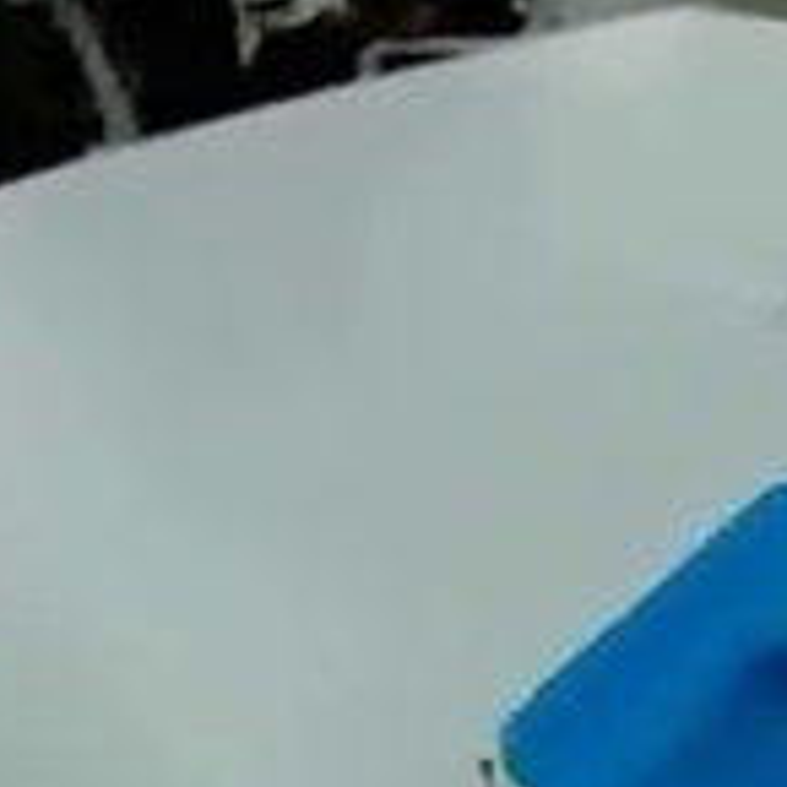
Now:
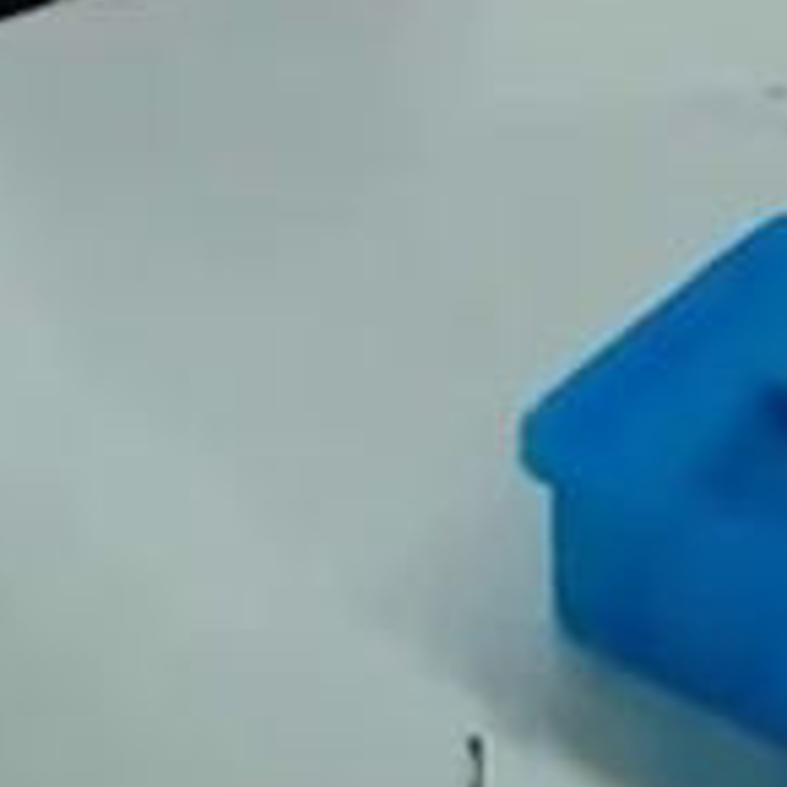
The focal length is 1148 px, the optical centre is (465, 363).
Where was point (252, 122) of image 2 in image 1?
[278, 316]
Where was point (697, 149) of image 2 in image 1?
[716, 362]
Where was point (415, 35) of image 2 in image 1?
[443, 220]
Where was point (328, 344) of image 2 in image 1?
[340, 578]
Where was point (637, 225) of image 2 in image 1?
[652, 452]
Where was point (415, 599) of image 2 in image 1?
out of view
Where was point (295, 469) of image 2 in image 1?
[303, 714]
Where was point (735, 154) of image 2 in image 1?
[754, 369]
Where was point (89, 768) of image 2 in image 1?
out of view
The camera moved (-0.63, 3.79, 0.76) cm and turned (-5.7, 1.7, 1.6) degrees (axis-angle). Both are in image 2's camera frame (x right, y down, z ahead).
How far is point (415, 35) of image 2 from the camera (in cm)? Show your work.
In image 1: (443, 220)
Lens distortion: too large to triangulate
Estimated depth ≈ 59.3 cm
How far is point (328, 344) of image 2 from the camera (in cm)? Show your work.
In image 1: (340, 578)
Lens distortion: small
With the camera's turn undone = (340, 578) rotated by (5.7, -1.7, -1.6) degrees = (312, 466)
Disparity in y = 466 - 344 = 122 px
Pixels from centre = 466 - 363 = 103 px
Depth = (focal length * move down - pixels from centre * move ahead) / disparity = (1148 * 3.79 - 103 * 0.76) / 122 = (4350.92 - 78.28) / 122 = 4272.64 / 122 = 35.0 cm
